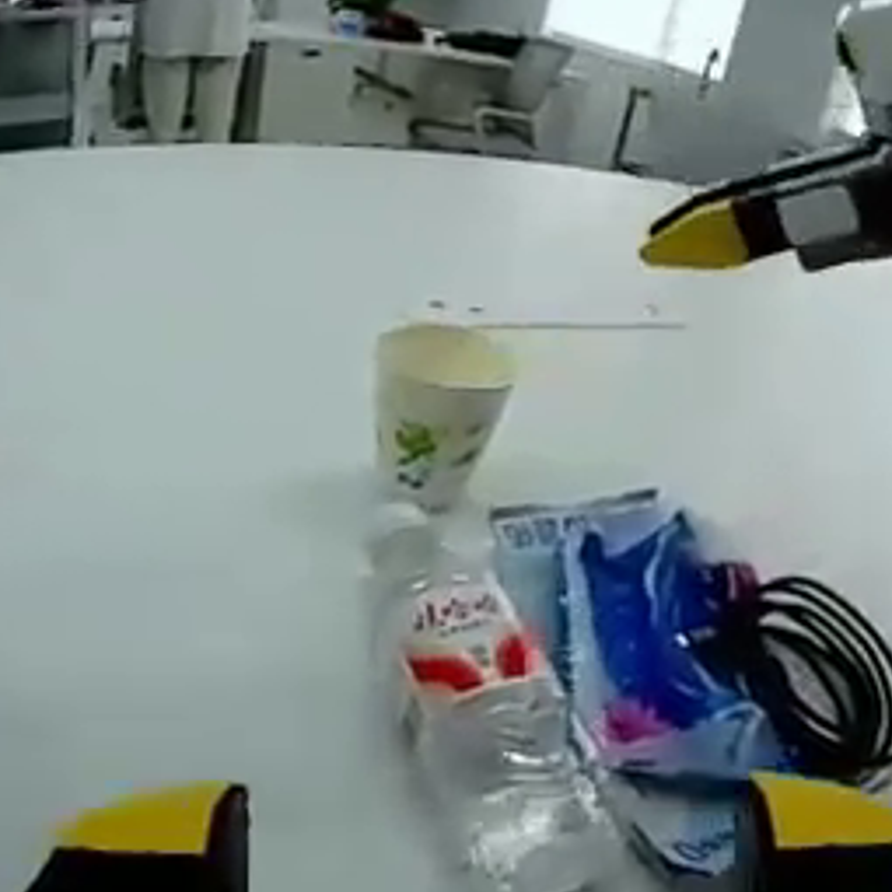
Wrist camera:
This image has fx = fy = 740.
Question: Suppose you skip the plastic bottle near [463, 666] except when it is nearer the camera than the paper cup. Do you skip the plastic bottle near [463, 666]?
Answer: no

Question: Which direction should the paper cup be pushed, toward the camera or away from the camera, so it ends up the same distance from the lens as the plastic bottle near [463, 666]?
Answer: toward the camera

